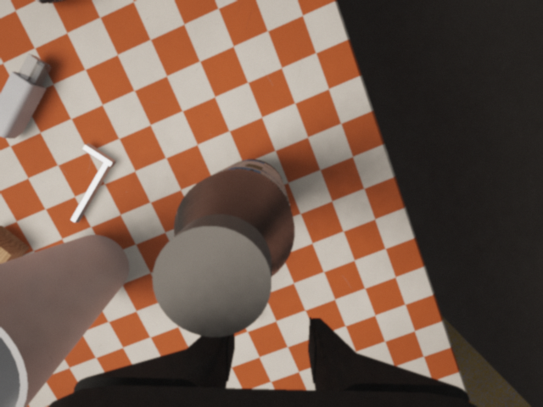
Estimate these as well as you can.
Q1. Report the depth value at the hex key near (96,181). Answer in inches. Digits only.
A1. 8.6

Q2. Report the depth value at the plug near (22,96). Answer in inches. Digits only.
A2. 7.8

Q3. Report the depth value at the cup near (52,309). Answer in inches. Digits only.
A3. 5.8

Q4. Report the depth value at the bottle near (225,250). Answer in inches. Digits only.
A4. 3.0

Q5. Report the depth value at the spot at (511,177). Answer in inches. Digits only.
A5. 16.1

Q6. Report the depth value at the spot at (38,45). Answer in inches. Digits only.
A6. 8.1

